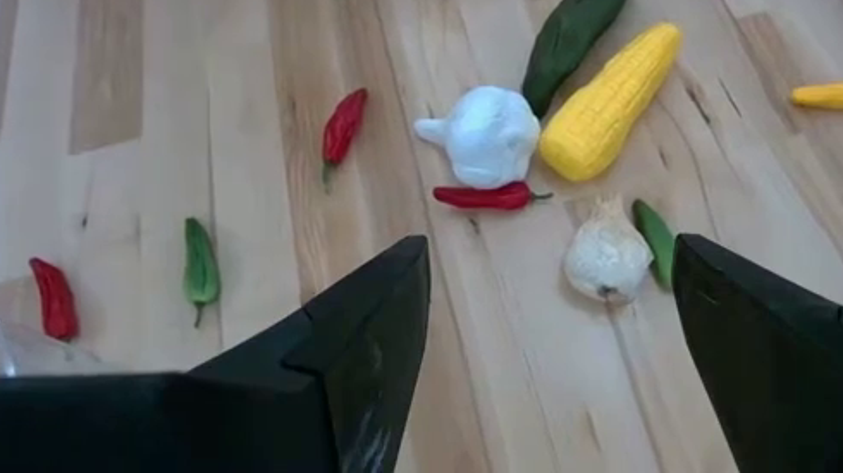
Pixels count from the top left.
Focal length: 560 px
The green chili at (198,264), left or right of the fingertips, and how much (millimeters)?
Answer:
The left-right offset of the green chili at (198,264) with respect to the end effector is 177 mm to the left.
Guess how far the green chili at (198,264) is from the lens. Report lengths in millimeters.
Answer:
The distance from the camera to the green chili at (198,264) is 303 mm.
How much up-down offset separates the green chili at (198,264) from the TCP's approach line in the tool frame (millimeters)?
Answer:
For the arm to point straight at the green chili at (198,264), its up/down shift in the gripper's own frame is 100 mm down.
